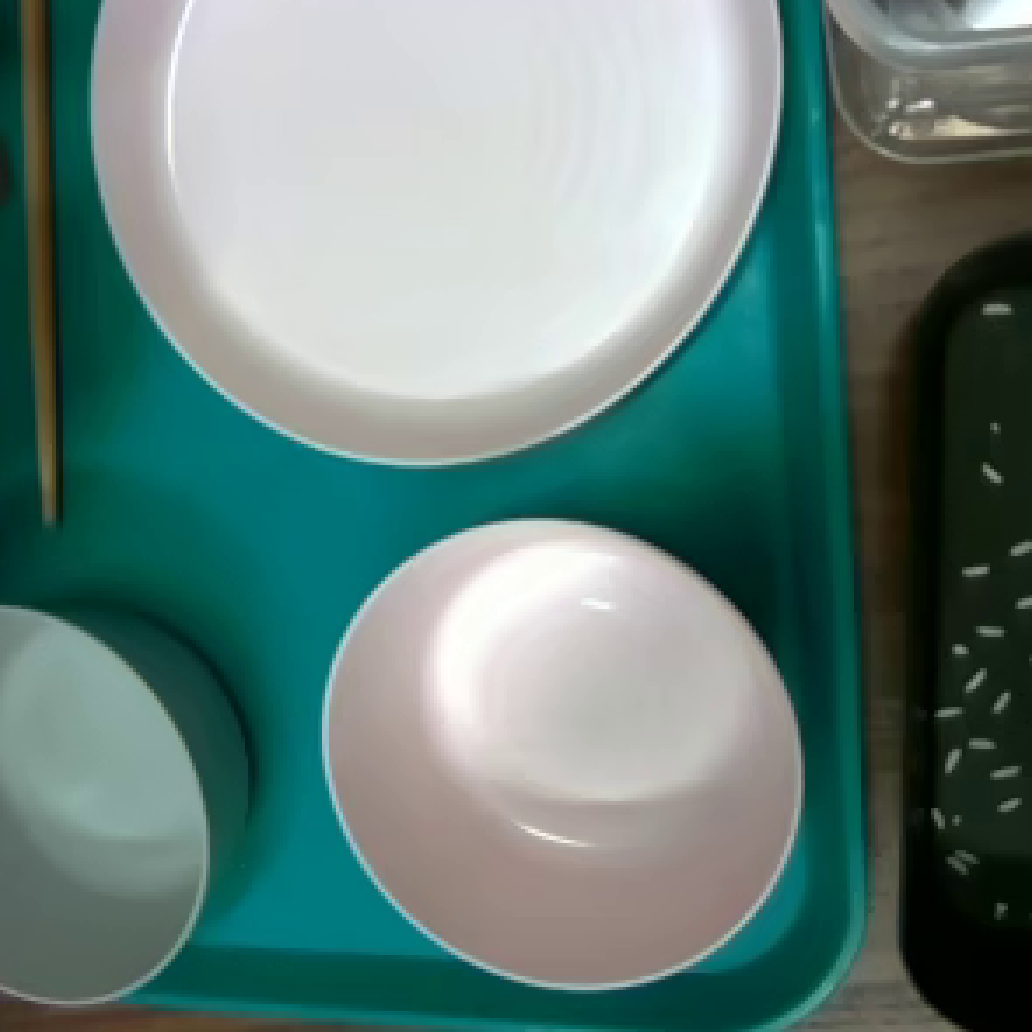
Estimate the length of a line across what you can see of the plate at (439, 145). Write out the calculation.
Physical size: about 18.2 cm
Opposite edges: (96, 174), (767, 174)
Apparent size = 767 - 96 = 671 px
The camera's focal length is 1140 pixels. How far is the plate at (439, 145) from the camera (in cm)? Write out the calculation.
Depth = focal length * physical size / apparent size = 1140 * 18.2 / 671 = 30.9 cm
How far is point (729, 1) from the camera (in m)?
0.276
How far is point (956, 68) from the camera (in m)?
0.188
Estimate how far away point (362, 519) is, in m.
0.331
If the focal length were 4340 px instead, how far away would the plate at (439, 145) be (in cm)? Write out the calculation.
Depth = focal length * physical size / apparent size = 4340 * 18.2 / 671 = 117.7 cm
